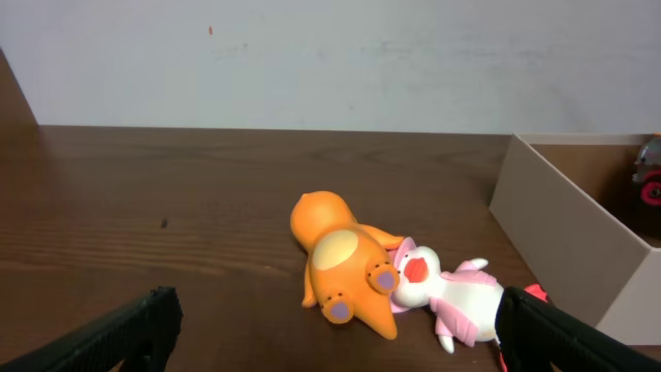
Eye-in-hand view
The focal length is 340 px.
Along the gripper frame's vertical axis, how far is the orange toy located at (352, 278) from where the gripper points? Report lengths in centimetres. down: 9.6
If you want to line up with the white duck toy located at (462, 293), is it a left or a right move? right
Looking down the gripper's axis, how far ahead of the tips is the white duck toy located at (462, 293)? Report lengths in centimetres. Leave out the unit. 12.4
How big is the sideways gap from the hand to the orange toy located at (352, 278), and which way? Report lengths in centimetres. right: 1.4
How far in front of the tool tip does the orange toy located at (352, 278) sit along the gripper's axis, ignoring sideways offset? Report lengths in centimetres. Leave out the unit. 11.9
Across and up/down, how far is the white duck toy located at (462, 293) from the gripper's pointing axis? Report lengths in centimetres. right: 9.9; down: 11.5
